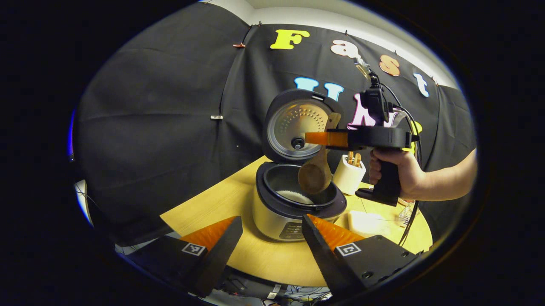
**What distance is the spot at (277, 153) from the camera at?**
I'd estimate 40.9 cm.

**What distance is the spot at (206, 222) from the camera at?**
I'd estimate 28.5 cm.

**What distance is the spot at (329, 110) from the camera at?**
I'd estimate 33.3 cm.

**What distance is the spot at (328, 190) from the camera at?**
I'd estimate 35.8 cm.

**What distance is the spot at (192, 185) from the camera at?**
I'd estimate 82.6 cm.

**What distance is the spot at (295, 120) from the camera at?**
I'd estimate 36.5 cm.

